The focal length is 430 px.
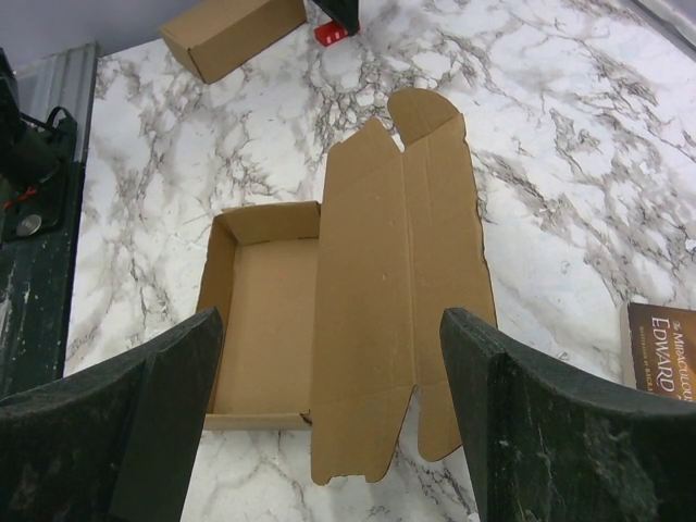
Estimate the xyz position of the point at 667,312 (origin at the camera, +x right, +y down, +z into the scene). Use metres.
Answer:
(0.235, 0.037, 0.313)

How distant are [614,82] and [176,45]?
0.534 metres

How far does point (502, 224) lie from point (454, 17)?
0.340 meters

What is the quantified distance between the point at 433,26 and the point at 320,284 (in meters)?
0.428

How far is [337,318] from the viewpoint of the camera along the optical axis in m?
0.294

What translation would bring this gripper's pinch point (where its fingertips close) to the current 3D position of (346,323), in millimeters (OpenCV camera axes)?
(4, 22, 136)

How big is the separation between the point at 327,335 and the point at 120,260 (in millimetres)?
278

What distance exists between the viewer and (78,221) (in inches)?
19.67

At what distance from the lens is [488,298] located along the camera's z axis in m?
0.213

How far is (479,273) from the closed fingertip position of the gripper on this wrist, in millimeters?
106

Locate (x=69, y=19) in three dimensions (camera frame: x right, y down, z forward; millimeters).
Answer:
(-437, -379, 658)

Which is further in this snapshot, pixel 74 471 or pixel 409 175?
pixel 409 175

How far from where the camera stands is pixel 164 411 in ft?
0.332

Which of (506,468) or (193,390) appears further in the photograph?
(193,390)

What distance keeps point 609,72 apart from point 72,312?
2.043 ft

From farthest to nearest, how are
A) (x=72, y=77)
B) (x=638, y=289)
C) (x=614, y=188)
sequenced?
(x=72, y=77) > (x=614, y=188) > (x=638, y=289)

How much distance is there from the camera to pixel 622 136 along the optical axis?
0.420 metres

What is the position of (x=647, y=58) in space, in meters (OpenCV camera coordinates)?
(0.330, -0.227, 0.470)

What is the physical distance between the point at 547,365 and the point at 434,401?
0.129 metres

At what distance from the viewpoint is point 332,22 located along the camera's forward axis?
1.900 feet

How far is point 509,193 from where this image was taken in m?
0.408

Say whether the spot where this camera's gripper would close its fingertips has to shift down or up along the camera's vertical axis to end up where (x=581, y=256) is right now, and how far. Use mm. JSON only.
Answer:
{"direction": "up", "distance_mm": 24}

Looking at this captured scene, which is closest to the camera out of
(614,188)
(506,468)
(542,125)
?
(506,468)

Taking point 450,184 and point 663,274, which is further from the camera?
point 663,274

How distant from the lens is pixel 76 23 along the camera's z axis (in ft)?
2.186

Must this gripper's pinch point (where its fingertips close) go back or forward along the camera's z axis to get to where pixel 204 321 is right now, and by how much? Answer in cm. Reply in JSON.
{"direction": "back", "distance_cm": 1.9}

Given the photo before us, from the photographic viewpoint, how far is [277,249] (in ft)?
1.364
